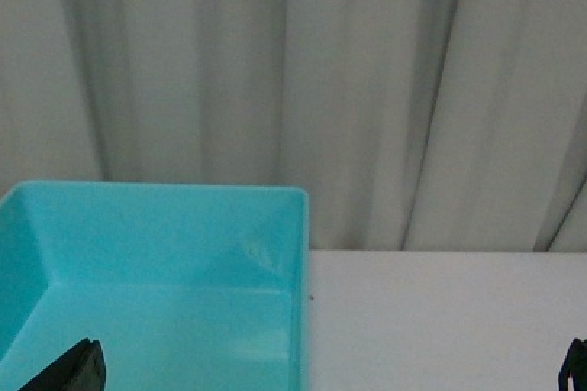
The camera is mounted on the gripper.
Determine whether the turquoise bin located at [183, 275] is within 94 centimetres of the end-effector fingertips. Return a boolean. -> True
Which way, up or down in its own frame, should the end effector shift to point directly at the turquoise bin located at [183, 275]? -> Down
